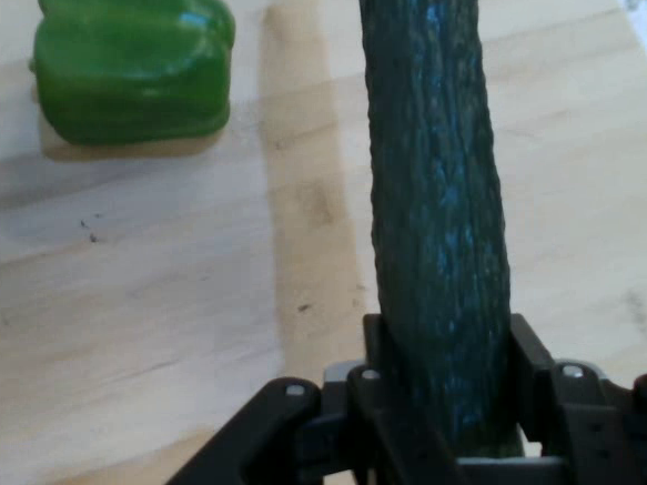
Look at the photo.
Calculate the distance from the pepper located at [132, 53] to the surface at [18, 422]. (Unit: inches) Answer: Approximately 6.2 inches.
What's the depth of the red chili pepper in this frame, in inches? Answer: No red chili pepper in this image.
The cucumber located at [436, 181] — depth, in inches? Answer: Approximately 6.3 inches.
